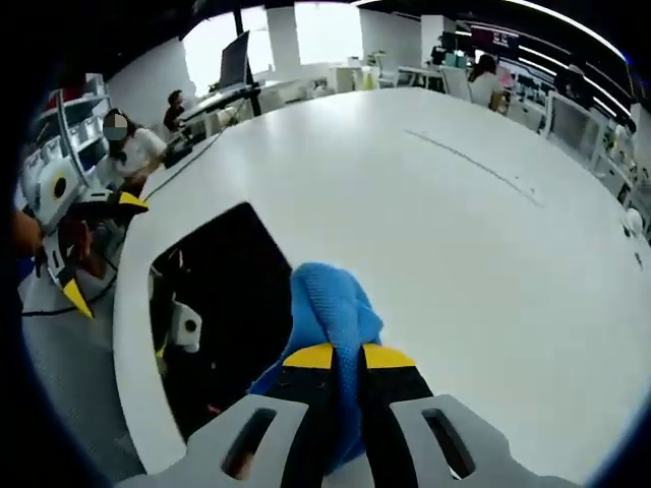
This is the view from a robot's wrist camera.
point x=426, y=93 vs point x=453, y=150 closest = point x=453, y=150
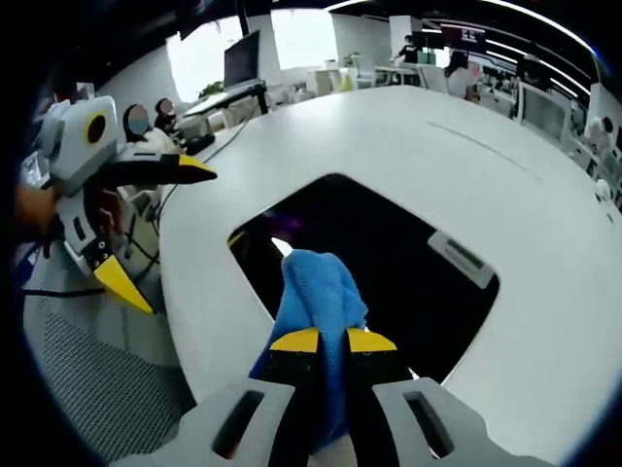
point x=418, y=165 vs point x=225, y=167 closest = point x=418, y=165
